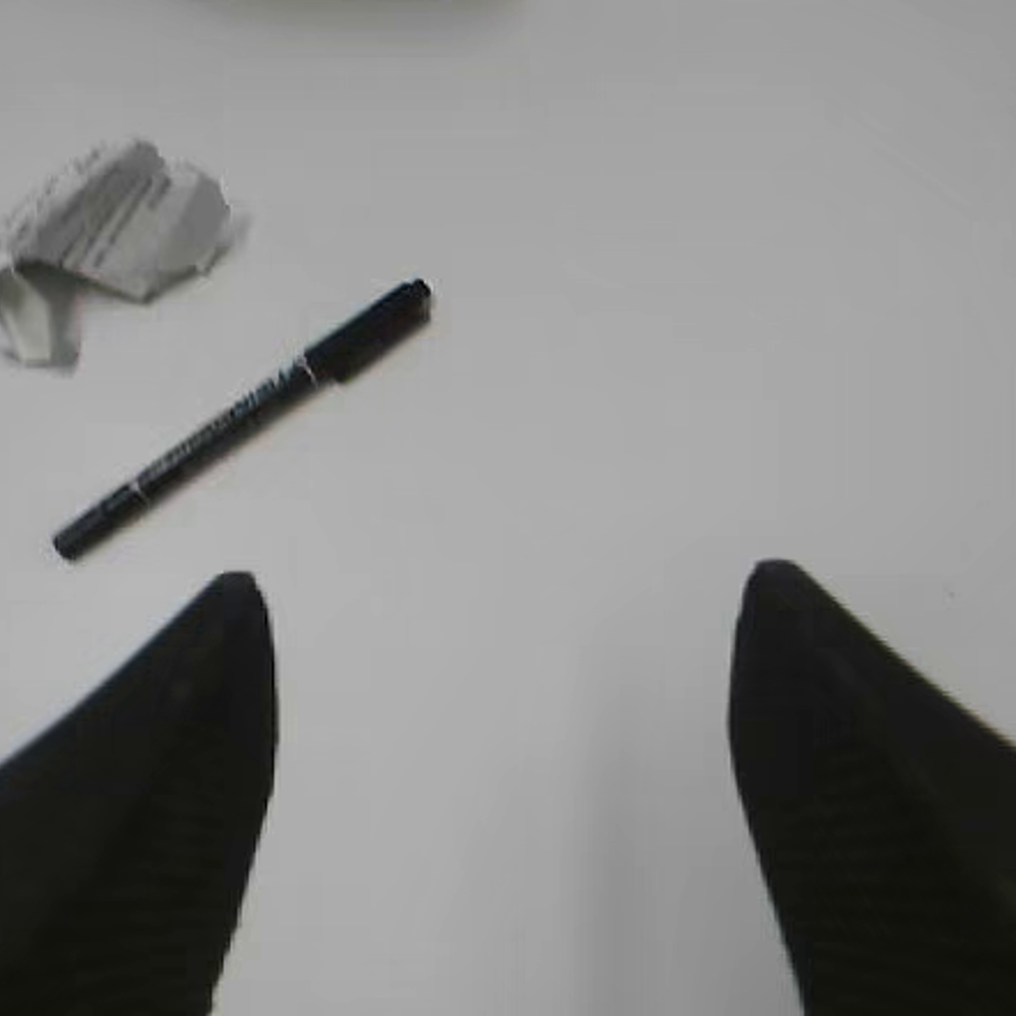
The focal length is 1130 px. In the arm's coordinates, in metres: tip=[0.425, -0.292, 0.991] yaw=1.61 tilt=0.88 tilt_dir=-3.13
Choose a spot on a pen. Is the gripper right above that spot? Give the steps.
Pen: pixel (245, 420)
Spot straight below the gripper: (467, 847)
Gap right in the image: about -0.070 m
Gap up in the image: about 0.122 m
Image right, in the arm's axes = (cos(yaw), sin(yaw)) = (cos(1.61), sin(1.61)) = (-0.039, 0.999)
Image up, in the arm's axes = (-sin(yaw), cos(yaw)) = (-0.999, -0.039)
Move = gap right * image right + gap up * image up = -0.070 * (-0.039, 0.999) + 0.122 * (-0.999, -0.039) = (-0.119, -0.075) m
New position = tip + move = (0.425, -0.292) + (-0.119, -0.075) = (0.306, -0.367) m
Length of the move = sqrt((-0.119)^2 + (-0.075)^2) = 0.141 m
Lined up (within 0.02 m)? 0.141 >= 0.02, so no
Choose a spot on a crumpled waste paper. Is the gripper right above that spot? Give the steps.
Crumpled waste paper: pixel (93, 229)
Spot straight below the gripper: (467, 847)
Gap right in the image: about -0.118 m
Gap up in the image: about 0.177 m
Image right, in the arm's axes = (cos(yaw), sin(yaw)) = (cos(1.61), sin(1.61)) = (-0.039, 0.999)
Image up, in the arm's axes = (-sin(yaw), cos(yaw)) = (-0.999, -0.039)
Move = gap right * image right + gap up * image up = -0.118 * (-0.039, 0.999) + 0.177 * (-0.999, -0.039) = (-0.172, -0.125) m
New position = tip + move = (0.425, -0.292) + (-0.172, -0.125) = (0.253, -0.417) m
Length of the move = sqrt((-0.172)^2 + (-0.125)^2) = 0.213 m
Lined up (within 0.02 m)? 0.213 >= 0.02, so no
